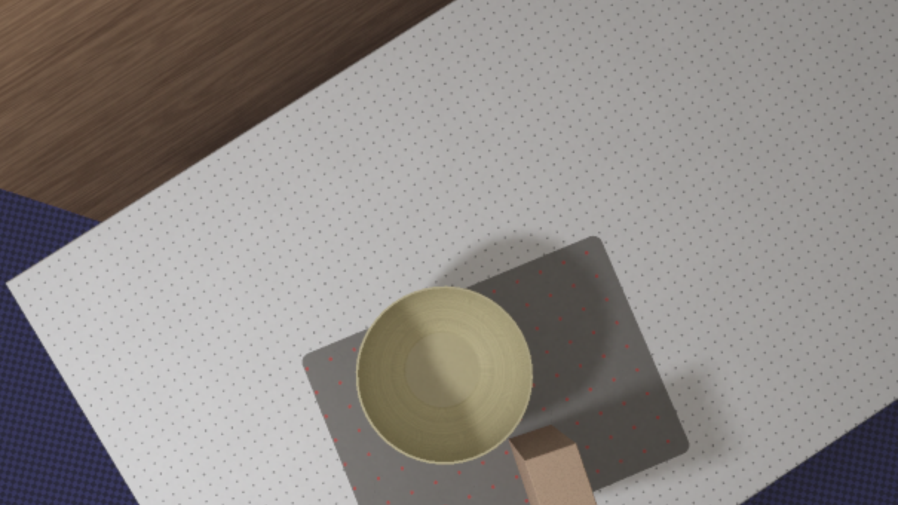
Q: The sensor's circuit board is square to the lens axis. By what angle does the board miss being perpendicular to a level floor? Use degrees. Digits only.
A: 84
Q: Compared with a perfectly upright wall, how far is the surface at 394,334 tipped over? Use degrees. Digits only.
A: 39
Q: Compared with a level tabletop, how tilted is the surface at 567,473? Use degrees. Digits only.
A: 0
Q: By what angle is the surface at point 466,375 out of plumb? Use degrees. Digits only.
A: 90
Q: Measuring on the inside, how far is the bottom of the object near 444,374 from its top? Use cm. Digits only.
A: 8.7
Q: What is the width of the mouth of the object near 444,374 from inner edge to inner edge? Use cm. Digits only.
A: 16.8
